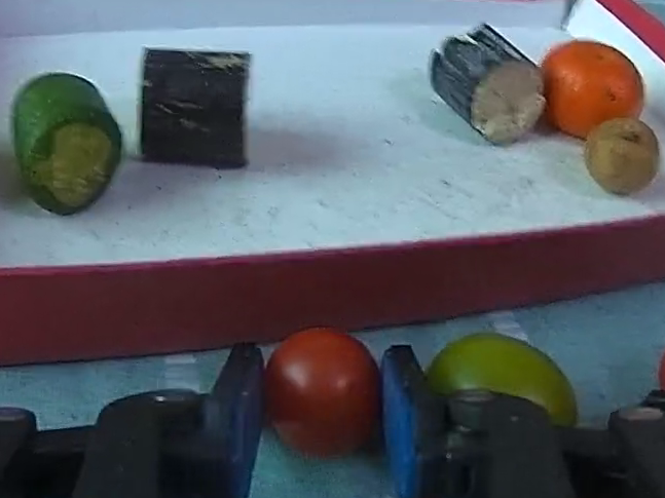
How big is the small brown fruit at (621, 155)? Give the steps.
Physical span: about 2.7 cm
Edge pixels: (621, 118), (621, 194)
Span in the image = 194 - 118 = 76 px
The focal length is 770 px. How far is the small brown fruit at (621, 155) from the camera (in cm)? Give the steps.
Distance = focal length * physical span / span in the image = 770 * 2.7 / 76 = 27.4 cm
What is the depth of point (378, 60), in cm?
32.6
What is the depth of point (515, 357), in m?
0.155
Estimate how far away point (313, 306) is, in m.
0.182
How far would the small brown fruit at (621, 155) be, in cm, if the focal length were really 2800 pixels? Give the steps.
Distance = focal length * physical span / span in the image = 2800 * 2.7 / 76 = 99.5 cm
